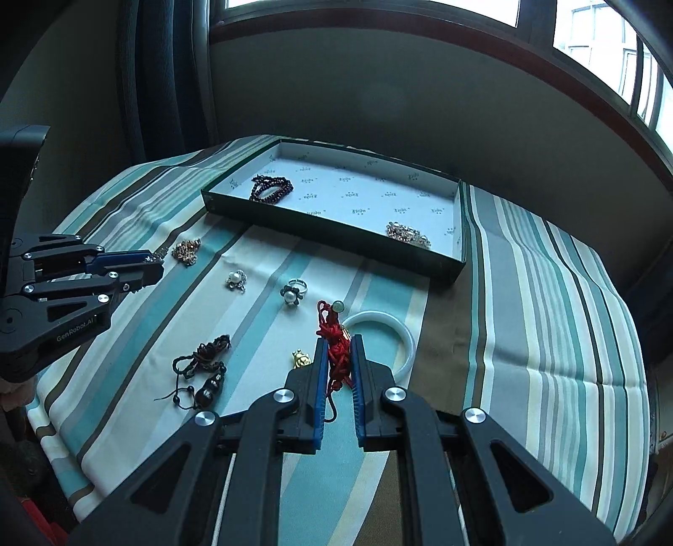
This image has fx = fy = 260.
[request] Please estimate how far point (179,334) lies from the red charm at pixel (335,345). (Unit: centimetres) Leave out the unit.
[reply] 16.6
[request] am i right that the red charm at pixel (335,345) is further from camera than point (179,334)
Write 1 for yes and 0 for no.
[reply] 0
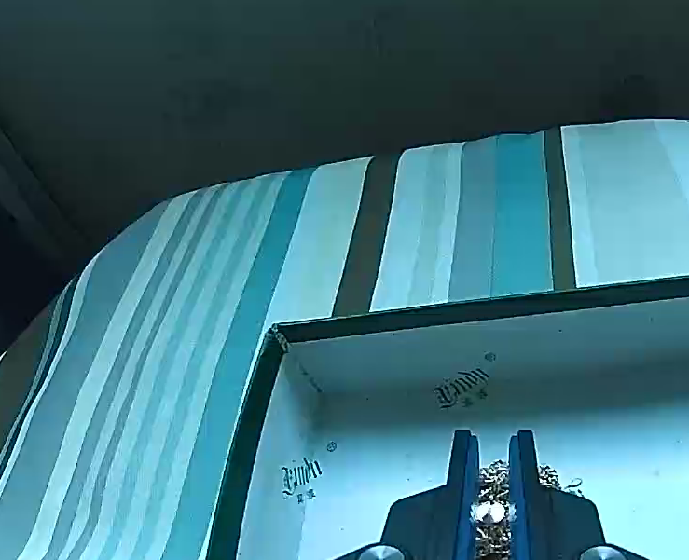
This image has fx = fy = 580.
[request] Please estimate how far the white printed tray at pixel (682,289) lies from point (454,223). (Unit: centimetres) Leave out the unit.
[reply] 13.0
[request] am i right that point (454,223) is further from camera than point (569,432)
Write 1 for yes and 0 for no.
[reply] 1
